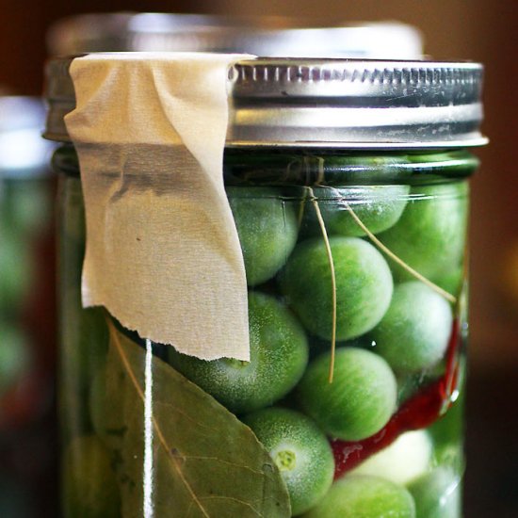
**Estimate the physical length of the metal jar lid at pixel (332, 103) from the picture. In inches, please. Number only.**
3.5

